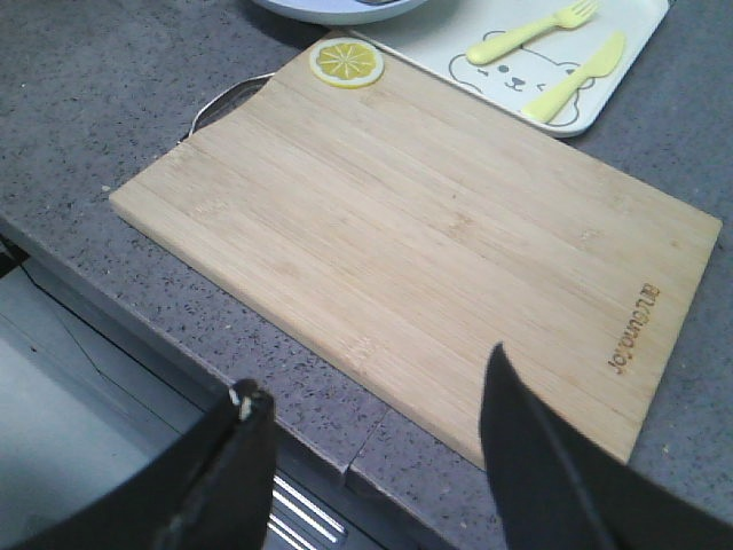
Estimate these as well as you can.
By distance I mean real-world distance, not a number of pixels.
- the point at (695, 54) / the point at (299, 423) distance: 50 cm
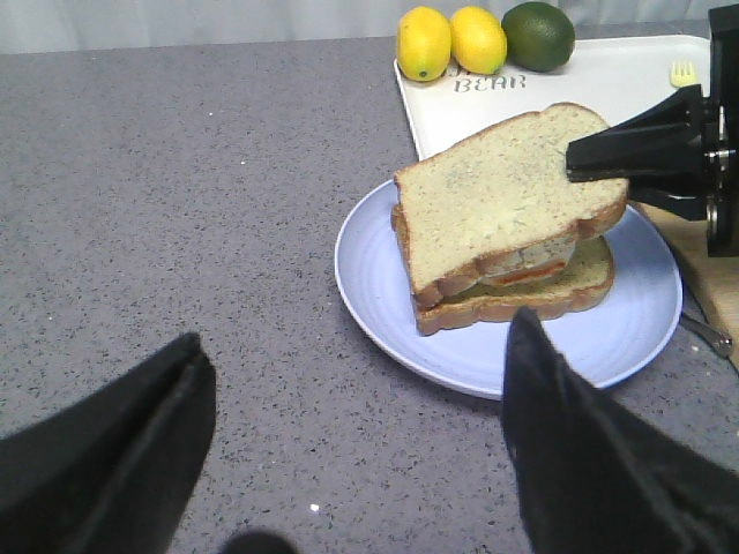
- the point at (574, 271) / the point at (320, 136) distance: 29 cm
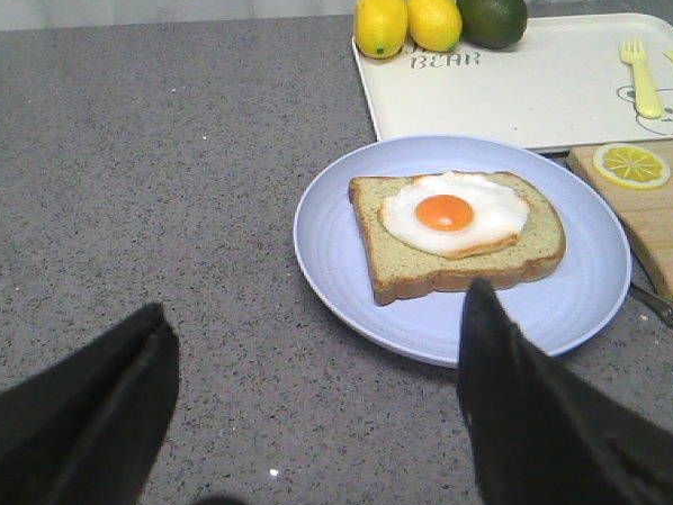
- the point at (218, 147) / the point at (419, 371) distance: 29 cm
